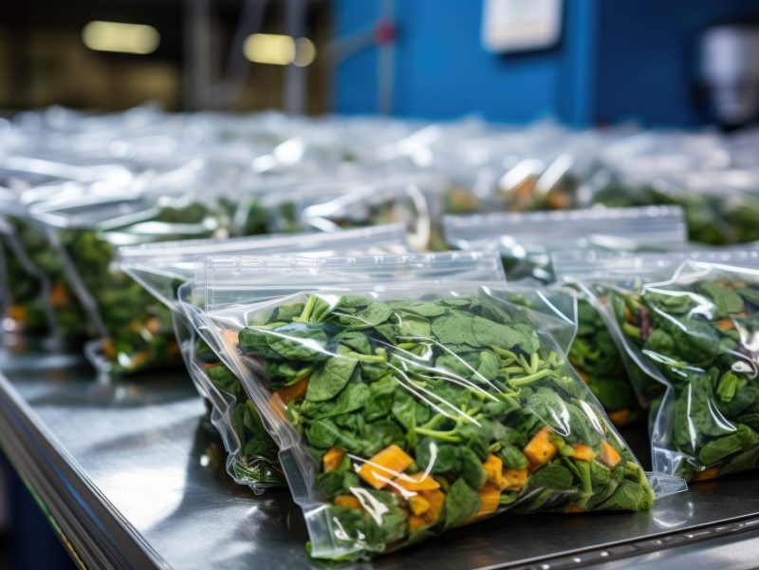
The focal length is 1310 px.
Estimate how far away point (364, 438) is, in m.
0.652
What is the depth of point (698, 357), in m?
0.755
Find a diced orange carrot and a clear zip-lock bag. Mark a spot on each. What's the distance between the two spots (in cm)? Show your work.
Diced orange carrot: pixel (385, 466), depth ≈ 64.6 cm
Clear zip-lock bag: pixel (412, 403), depth ≈ 66.2 cm
Offset in the image plane ≈ 3.3 cm
Depth offset = 66.2 - 64.6 = 1.6 cm
Distance = √(offset in the image plane² + depth offset²) = √(3.3² + 1.6²) = 3.7 cm
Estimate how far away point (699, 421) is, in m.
0.744
